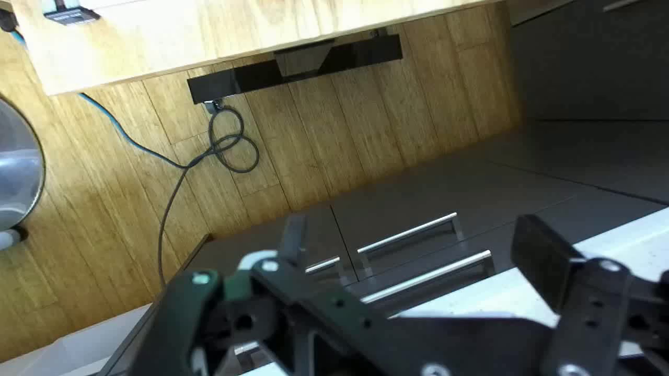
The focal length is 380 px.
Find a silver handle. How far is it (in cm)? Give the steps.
Location: (433, 223)
Edges: (357, 252), (457, 214)
Size in pixels = sqrt((457 - 357)**2 + (252 - 214)**2) = 107 px
Physical size ~ 18.2 cm
Depth = focal length * physical size / size in pixels = 380 * 18.2 / 107 = 64.6 cm
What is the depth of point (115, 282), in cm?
127.2
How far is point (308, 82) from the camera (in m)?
1.214
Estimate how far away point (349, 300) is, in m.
0.094
